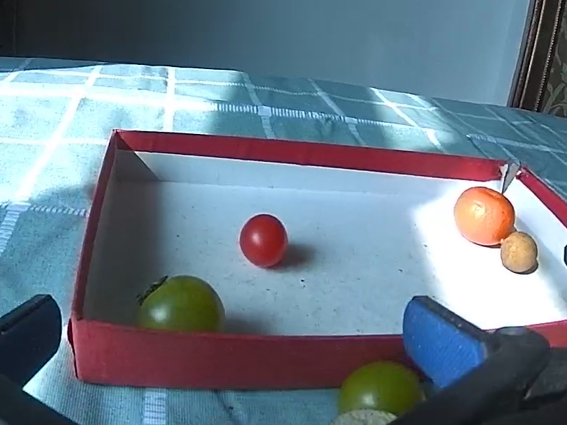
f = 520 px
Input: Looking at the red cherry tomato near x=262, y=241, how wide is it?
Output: The red cherry tomato near x=262, y=241 is roughly 2.6 cm across.
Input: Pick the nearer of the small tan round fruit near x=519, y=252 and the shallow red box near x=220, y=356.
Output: Between the small tan round fruit near x=519, y=252 and the shallow red box near x=220, y=356, the one more in the foreground is the shallow red box.
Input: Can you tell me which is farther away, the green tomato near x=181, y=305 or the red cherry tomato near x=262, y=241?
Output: Depth comparison of the green tomato near x=181, y=305 and the red cherry tomato near x=262, y=241: the farther is the red cherry tomato.
